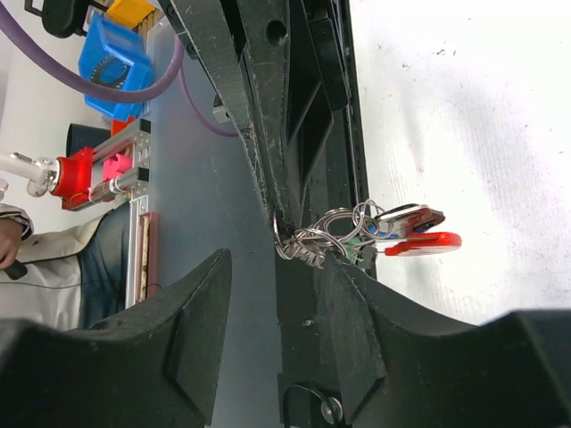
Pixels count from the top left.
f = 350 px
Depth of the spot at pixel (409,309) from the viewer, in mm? 81 mm.
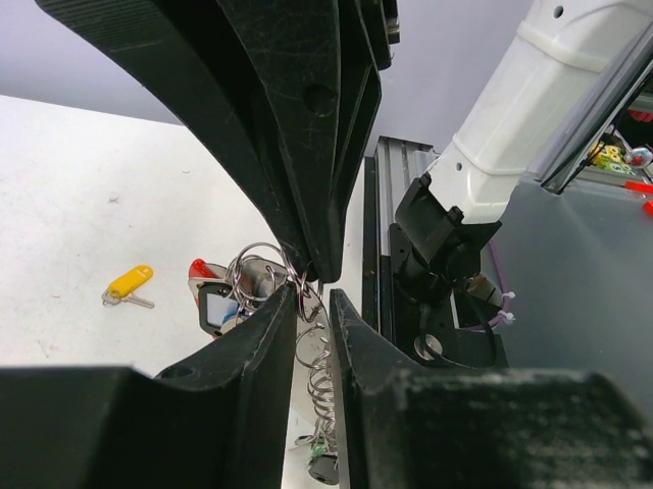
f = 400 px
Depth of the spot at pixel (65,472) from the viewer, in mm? 29 mm.
